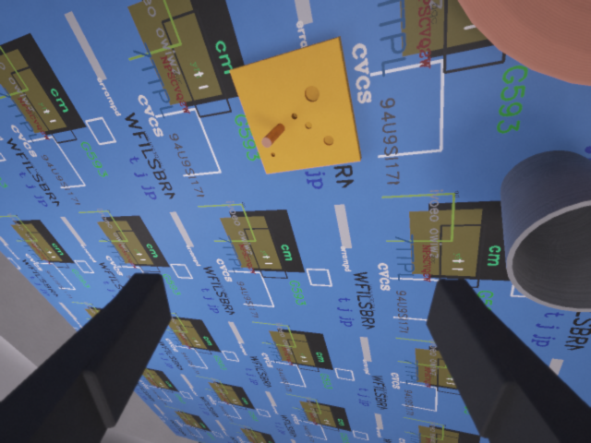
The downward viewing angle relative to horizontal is 50 deg.
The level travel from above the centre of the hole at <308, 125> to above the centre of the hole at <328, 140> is 2 centimetres.
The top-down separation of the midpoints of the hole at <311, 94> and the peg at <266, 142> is 4 centimetres.
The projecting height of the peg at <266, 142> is 3 centimetres.
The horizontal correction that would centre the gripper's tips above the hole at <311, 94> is 5 centimetres.
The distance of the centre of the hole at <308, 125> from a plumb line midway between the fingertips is 4 centimetres.
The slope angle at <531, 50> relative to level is 25 deg.
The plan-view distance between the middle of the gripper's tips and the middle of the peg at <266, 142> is 7 centimetres.
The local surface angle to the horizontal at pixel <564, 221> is 81 deg.
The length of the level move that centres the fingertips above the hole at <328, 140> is 3 centimetres.
